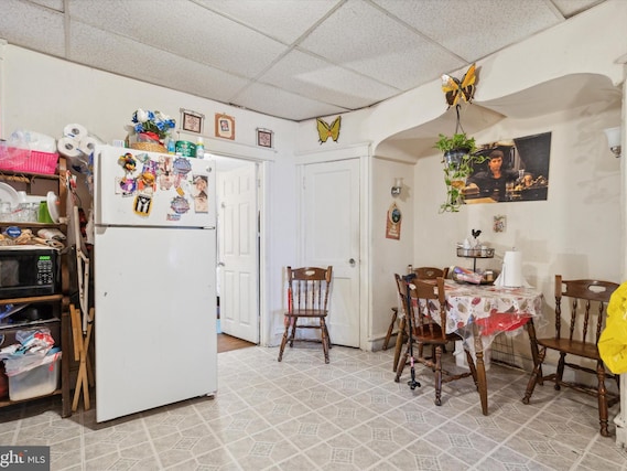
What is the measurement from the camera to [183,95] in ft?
10.0

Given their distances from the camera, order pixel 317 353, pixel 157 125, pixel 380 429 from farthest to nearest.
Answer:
pixel 317 353 > pixel 157 125 > pixel 380 429

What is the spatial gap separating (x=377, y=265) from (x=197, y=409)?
2078mm

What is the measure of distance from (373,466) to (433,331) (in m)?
1.15

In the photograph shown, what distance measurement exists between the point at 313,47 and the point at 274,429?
2.53 m

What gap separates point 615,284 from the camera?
2.16 meters

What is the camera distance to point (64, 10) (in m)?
1.97

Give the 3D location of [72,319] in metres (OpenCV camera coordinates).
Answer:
(-1.57, 0.55, 2.23)

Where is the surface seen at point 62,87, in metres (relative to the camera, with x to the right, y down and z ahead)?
(-1.86, -1.09, 2.52)

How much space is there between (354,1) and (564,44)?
4.36ft

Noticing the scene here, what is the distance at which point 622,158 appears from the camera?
1.77 m

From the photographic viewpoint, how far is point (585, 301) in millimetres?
2494

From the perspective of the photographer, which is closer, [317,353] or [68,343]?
[68,343]

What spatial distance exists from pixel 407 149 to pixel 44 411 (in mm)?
3739

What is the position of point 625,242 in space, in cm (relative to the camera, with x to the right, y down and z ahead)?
(172, 4, 176)

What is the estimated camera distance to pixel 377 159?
346cm

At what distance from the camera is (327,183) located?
144 inches

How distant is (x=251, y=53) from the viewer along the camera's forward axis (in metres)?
2.40

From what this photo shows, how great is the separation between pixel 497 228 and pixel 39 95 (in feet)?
12.6

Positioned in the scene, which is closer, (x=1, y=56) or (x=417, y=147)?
(x=1, y=56)

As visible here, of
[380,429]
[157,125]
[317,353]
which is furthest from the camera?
[317,353]

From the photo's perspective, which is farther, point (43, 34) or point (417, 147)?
point (417, 147)

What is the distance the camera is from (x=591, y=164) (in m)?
2.46
